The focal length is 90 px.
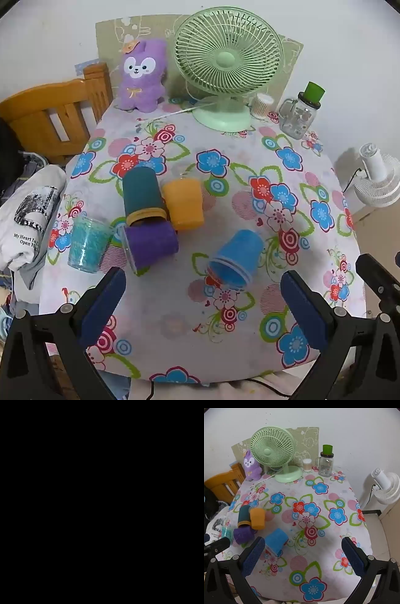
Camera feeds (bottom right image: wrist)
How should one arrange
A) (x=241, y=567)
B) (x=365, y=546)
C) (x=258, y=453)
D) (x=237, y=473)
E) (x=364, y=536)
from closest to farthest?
(x=241, y=567) → (x=365, y=546) → (x=364, y=536) → (x=258, y=453) → (x=237, y=473)

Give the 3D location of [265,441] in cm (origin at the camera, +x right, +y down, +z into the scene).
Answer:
(-14.7, -26.3, 28.6)

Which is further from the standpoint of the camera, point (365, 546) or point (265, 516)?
point (265, 516)

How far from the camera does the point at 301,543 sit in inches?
12.00

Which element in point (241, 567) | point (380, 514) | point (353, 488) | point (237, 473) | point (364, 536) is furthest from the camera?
point (380, 514)

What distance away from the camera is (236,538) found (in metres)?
0.26

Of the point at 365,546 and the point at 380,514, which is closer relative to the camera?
the point at 365,546

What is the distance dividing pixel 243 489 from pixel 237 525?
27.4 centimetres

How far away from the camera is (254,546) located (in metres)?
0.08

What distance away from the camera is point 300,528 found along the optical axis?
339mm

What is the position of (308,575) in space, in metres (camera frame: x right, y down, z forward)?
(0.022, 0.218, 0.234)

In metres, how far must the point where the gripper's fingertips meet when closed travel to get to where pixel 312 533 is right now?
0.21

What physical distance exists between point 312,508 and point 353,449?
1.690 ft

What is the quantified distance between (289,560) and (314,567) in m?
0.09

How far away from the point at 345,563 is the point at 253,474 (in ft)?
2.22

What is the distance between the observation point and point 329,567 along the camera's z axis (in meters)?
0.24

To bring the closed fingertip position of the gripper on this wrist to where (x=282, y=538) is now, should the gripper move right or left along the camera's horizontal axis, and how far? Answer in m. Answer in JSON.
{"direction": "left", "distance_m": 0.065}

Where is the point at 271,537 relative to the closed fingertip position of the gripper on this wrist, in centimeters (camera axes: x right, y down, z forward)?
(-9.8, 5.1, 13.7)

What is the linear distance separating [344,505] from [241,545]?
0.49 meters

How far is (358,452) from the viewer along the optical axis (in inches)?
19.15

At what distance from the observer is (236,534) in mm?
267

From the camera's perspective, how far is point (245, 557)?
0.207 ft

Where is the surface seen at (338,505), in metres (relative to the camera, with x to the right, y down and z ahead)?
(0.161, -0.002, 0.389)

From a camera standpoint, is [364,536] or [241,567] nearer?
[241,567]

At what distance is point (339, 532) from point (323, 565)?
134 mm

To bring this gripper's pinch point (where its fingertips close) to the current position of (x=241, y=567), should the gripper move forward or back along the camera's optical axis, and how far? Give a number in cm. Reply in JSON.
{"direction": "back", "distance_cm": 7.4}

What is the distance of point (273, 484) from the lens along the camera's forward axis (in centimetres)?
51.3
